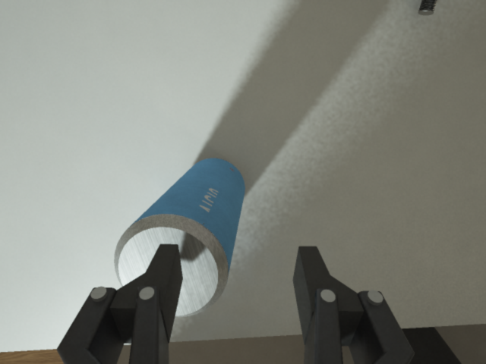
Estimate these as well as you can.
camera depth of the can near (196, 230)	5.0 in
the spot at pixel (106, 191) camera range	10.5 in
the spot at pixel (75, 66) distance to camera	9.4 in
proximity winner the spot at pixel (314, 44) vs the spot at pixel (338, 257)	the spot at pixel (314, 44)
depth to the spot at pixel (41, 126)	10.1 in
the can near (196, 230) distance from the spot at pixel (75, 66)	7.8 in
